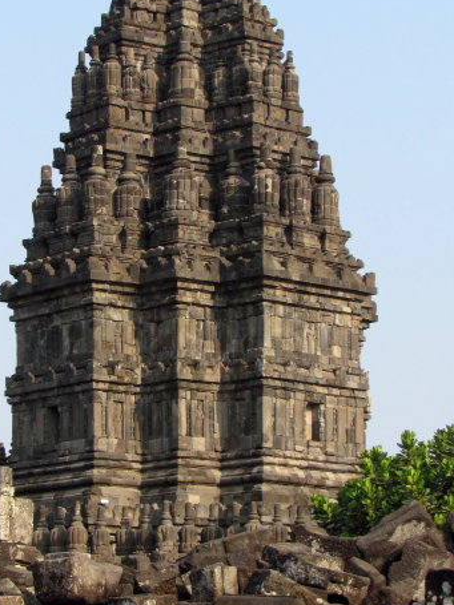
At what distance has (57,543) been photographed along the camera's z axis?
51.7m

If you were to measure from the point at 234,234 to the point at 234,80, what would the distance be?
504 cm

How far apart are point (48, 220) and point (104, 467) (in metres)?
7.33

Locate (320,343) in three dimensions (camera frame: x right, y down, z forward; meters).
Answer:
(2.29, 1.02, 58.79)

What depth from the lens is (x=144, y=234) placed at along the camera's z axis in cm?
5993

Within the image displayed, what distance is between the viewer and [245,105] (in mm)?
61726

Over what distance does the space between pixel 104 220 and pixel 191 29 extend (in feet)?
24.1

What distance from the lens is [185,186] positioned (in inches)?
2346

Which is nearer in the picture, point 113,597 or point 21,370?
point 113,597

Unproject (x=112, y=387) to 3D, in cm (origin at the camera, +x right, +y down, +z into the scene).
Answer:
(-276, 205, 5748)

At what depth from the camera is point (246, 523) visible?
54.0m

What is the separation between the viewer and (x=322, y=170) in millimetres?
60923

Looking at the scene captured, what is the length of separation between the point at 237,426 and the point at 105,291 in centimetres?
459

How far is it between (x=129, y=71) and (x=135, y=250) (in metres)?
5.64

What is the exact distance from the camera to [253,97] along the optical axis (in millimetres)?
61415

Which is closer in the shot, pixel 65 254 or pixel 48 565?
pixel 48 565

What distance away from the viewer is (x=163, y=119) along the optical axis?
62246mm

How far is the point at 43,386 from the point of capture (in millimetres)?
58288

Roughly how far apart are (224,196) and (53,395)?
273 inches

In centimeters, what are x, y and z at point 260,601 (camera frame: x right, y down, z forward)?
(39, 350, 2792)

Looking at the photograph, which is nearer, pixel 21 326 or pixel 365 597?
pixel 365 597
